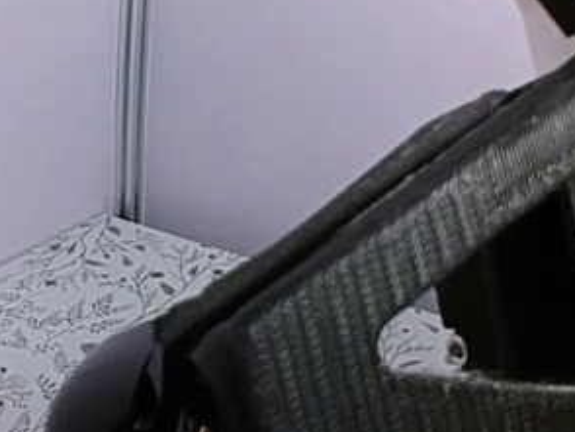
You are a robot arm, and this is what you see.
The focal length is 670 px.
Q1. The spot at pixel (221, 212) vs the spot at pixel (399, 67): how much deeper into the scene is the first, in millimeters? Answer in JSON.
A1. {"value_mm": 163}

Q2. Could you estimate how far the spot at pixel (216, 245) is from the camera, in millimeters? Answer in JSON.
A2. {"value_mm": 925}

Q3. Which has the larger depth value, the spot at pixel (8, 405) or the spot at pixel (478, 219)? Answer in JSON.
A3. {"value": "spot at pixel (8, 405)"}

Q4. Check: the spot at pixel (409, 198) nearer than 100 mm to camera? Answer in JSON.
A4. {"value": true}

